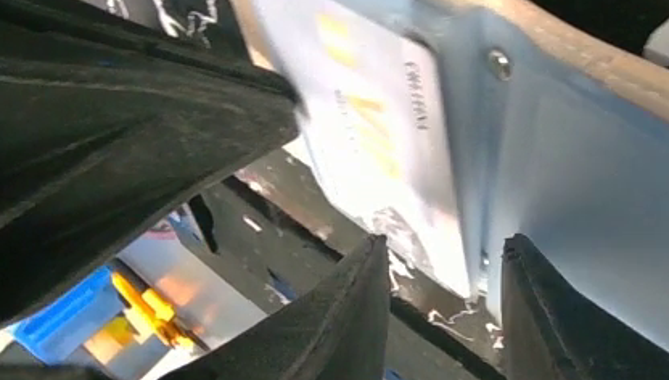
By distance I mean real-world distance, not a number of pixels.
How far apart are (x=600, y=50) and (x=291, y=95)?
0.089 metres

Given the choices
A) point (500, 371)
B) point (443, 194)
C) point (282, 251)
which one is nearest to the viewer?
point (443, 194)

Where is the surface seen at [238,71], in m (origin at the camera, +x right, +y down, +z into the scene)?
(-0.021, -0.027, 0.164)

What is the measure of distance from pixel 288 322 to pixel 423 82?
52mm

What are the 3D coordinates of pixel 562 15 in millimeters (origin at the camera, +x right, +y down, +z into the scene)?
(37, -29, 109)

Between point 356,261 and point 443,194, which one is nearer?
point 356,261

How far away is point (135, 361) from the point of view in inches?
31.64

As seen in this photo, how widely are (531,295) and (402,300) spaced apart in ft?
0.532

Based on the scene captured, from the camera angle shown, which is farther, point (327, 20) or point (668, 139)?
point (327, 20)

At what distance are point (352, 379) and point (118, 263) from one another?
0.713 metres

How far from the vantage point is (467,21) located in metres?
0.114

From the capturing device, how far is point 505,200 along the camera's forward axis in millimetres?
139

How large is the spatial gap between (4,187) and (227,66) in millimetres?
51

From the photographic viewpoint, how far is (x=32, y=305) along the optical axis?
156 millimetres

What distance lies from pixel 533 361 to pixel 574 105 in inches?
1.81

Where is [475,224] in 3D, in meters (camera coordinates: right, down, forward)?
(0.032, 0.008, 0.155)

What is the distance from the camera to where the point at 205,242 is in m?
0.400

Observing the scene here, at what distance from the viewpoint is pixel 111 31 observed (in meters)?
0.150

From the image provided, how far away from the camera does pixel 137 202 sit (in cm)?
16.8

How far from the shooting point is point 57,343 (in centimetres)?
80.8

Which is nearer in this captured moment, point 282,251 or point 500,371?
point 500,371

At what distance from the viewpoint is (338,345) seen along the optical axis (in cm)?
8.8

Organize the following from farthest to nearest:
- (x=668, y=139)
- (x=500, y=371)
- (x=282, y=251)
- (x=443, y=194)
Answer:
(x=282, y=251)
(x=500, y=371)
(x=443, y=194)
(x=668, y=139)
